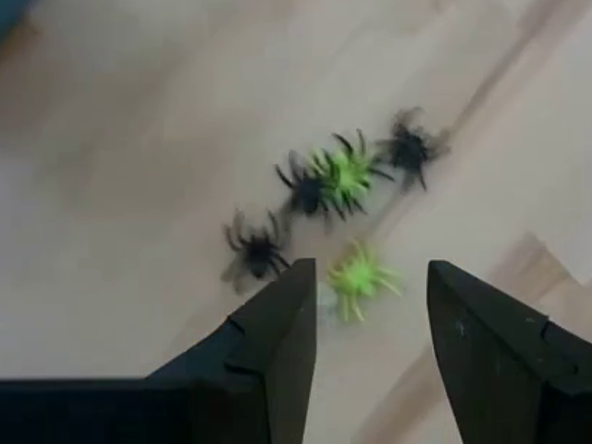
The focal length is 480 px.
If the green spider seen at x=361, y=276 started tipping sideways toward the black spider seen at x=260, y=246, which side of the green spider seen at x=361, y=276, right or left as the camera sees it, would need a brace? left
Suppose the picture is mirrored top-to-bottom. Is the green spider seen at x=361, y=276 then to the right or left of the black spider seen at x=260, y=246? right
